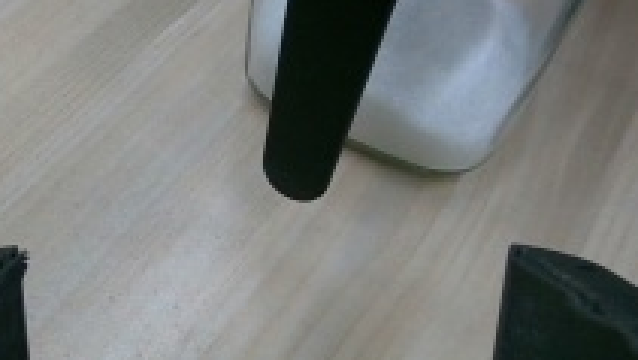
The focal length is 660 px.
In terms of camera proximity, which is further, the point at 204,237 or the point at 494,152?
the point at 494,152

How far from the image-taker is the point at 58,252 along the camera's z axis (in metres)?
0.149

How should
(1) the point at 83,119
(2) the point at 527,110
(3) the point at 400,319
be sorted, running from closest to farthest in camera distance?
1. (3) the point at 400,319
2. (1) the point at 83,119
3. (2) the point at 527,110

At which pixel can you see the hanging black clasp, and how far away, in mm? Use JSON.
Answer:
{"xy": [328, 40], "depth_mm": 122}

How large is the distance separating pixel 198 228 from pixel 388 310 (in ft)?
0.163

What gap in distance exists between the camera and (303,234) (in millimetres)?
164

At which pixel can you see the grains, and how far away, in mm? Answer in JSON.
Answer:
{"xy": [445, 80], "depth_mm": 156}

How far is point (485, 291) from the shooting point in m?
0.162

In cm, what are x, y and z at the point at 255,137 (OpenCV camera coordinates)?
(-1.8, -1.1, 18.2)

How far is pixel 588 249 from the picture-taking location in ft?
0.576

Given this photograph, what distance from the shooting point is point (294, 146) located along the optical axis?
0.456ft

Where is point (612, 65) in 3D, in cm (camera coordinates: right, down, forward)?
(8.9, -3.5, 22.3)

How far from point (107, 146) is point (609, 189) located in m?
0.135

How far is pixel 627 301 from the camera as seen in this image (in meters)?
0.083

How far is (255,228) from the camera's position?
163mm

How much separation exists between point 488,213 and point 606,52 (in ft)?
0.270

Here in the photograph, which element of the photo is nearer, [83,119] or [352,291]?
[352,291]

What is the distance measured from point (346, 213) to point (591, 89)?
92 millimetres

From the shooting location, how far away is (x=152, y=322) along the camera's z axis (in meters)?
0.142
